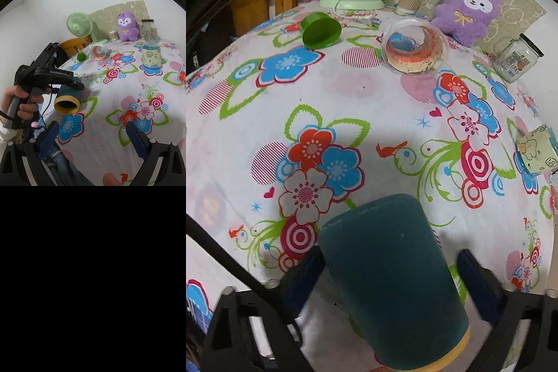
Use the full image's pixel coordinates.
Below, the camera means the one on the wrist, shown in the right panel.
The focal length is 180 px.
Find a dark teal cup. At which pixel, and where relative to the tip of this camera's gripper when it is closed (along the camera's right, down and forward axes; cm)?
[390, 274], offset (-0.5, -0.4, -5.4)

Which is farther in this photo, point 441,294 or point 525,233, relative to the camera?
point 525,233

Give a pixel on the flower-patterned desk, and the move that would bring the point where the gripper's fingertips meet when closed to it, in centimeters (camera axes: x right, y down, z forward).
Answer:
[359,94], offset (-2.7, -13.9, 3.6)

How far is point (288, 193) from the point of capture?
124 millimetres

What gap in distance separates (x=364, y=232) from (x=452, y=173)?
0.12 metres

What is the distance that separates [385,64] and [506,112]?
8.75 inches

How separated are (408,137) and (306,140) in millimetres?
91

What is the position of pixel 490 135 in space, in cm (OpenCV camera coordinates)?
(15.3, -7.0, 18.7)

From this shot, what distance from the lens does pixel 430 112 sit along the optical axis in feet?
0.57

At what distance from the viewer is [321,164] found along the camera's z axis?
0.14 meters

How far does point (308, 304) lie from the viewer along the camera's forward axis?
0.10 m

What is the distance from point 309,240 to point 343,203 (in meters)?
0.04

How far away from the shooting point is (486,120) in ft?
0.65

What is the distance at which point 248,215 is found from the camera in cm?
11.3

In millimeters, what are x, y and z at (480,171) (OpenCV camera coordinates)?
(117, -18, 165)

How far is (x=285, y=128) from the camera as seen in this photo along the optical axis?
138 millimetres

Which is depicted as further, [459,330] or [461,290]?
[461,290]

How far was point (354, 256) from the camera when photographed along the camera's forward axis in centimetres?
7.6

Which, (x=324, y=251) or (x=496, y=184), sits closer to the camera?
(x=324, y=251)
